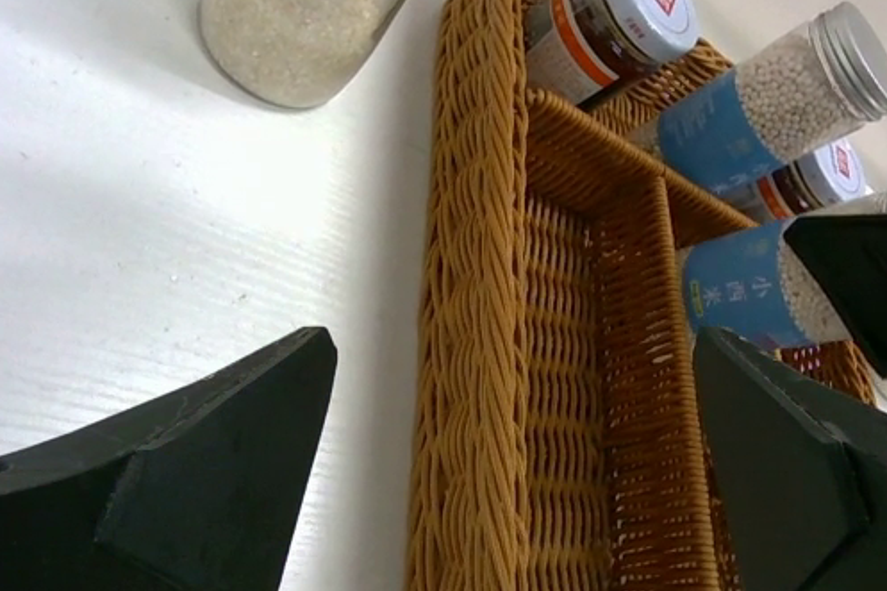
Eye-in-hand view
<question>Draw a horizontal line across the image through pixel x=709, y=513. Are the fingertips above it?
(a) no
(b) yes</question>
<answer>(b)</answer>
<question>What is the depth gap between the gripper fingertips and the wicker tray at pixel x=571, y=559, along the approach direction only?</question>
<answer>6 millimeters</answer>
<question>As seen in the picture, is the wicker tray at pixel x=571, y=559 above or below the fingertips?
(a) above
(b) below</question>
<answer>(b)</answer>
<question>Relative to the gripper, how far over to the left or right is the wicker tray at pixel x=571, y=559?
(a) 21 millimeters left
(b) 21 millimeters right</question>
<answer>(b)</answer>
